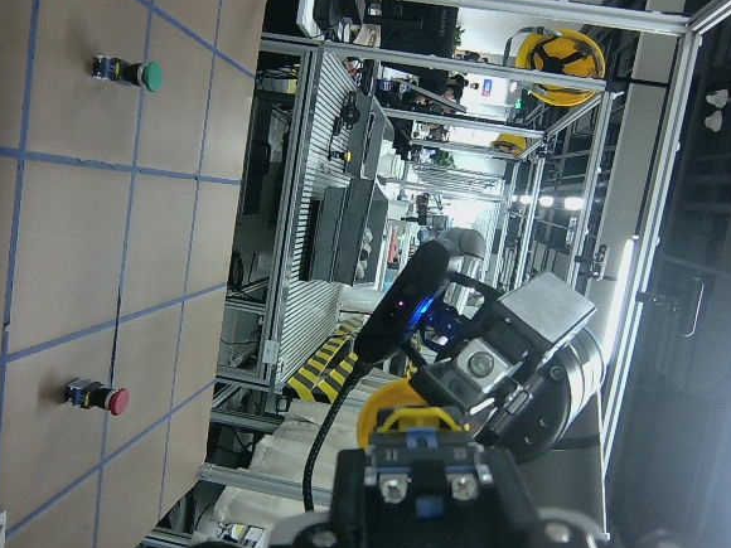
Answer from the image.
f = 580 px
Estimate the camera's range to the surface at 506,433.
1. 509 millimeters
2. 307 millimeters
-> 2
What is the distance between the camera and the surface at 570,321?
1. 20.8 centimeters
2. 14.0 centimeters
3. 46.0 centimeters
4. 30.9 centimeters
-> 4
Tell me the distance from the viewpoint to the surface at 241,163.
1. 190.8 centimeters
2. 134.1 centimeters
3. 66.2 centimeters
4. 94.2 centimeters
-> 2
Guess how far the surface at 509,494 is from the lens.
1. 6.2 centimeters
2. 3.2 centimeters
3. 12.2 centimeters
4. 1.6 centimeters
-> 3
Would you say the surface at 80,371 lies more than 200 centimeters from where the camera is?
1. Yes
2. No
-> 2
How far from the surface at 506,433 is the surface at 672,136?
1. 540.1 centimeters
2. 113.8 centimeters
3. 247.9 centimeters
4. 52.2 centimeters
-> 2
